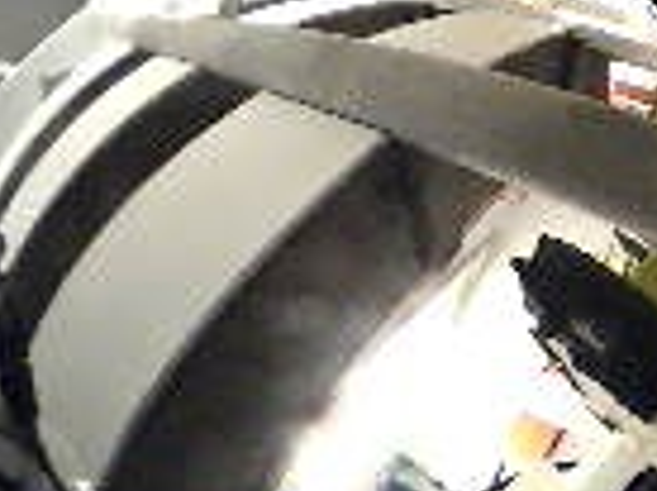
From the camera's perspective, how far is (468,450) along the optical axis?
430.3 cm

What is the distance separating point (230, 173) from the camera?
95.84 inches

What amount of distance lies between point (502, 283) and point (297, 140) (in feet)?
13.16

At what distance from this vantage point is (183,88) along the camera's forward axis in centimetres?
344.4

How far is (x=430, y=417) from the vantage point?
15.285 feet

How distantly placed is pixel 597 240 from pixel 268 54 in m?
4.51

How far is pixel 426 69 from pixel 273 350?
6.374ft

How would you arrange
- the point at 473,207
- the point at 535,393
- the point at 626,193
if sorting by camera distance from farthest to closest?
the point at 535,393 > the point at 473,207 > the point at 626,193

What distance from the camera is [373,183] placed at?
228.1cm

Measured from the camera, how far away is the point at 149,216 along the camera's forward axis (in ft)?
8.05

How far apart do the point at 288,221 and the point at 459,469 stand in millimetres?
4121

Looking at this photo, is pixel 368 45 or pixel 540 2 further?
pixel 540 2

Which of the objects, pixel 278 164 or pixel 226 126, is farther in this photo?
pixel 226 126

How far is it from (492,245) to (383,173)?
3.46 meters

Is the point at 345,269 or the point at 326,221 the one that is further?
the point at 345,269

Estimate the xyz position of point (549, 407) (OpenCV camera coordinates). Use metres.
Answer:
(2.802, 2.371, 4.196)

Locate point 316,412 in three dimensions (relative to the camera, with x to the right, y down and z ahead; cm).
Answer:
(-17.2, 139.4, 309.4)

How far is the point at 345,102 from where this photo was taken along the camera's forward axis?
236.1 centimetres

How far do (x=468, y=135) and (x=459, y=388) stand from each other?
13.260 ft

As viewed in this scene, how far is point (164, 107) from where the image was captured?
3.42m

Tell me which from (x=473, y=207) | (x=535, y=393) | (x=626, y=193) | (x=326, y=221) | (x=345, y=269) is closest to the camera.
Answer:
(x=626, y=193)

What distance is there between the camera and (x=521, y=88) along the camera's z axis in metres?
1.59

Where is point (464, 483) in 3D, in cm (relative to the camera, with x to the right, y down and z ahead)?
(144.5, 313.8, 409.2)
